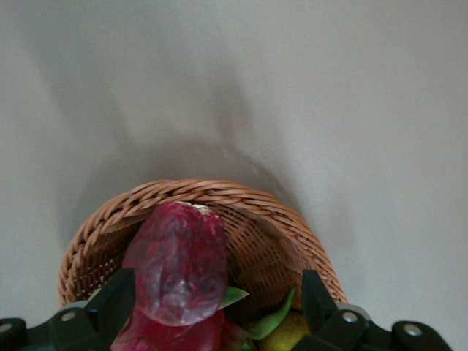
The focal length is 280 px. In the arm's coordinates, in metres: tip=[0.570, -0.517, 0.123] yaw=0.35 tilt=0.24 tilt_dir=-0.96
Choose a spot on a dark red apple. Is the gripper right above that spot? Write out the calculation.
Dark red apple: at (179, 263)
Going straight down, the gripper lands at: (218, 237)
Gap right in the image ≈ -0.026 m
Gap up in the image ≈ 0.000 m
Image right, in the arm's axes = (cos(yaw), sin(yaw)) = (cos(0.35), sin(0.35)) = (0.939, 0.343)
Image up, in the arm's axes = (-sin(yaw), cos(yaw)) = (-0.343, 0.939)
Move = gap right × image right + gap up × image up = -0.026 × (0.939, 0.343) + 0.000 × (-0.343, 0.939) = (-0.024, -0.009) m
Goal = tip + move = (0.570, -0.517) + (-0.024, -0.009) = (0.546, -0.526) m
Distance to move = √((-0.024)² + (-0.009)²) = 0.026 m
Lined up (within 0.02 m)? 0.026 ≥ 0.02, so no
